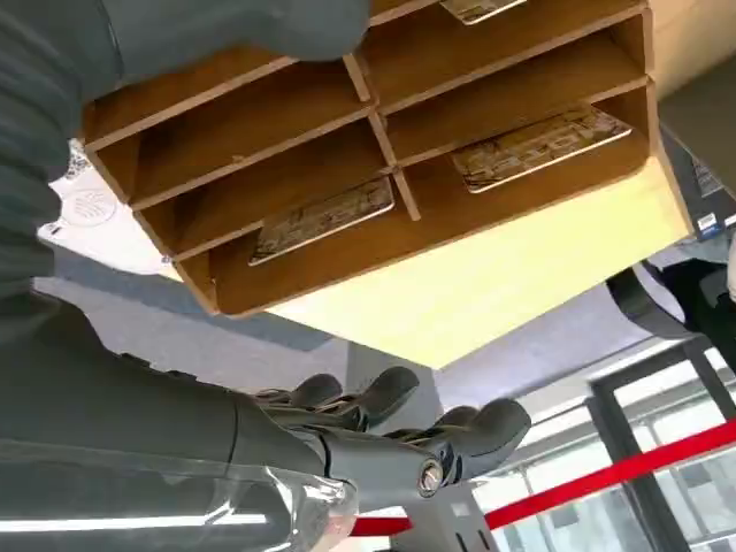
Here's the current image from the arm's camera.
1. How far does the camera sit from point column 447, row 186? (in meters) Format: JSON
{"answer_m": 0.218}
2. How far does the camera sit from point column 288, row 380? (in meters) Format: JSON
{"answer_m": 2.400}
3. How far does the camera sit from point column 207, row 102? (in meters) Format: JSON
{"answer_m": 0.217}
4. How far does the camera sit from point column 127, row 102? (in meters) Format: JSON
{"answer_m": 0.190}
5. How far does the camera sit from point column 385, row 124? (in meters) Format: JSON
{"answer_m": 0.209}
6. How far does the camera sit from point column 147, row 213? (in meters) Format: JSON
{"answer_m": 0.207}
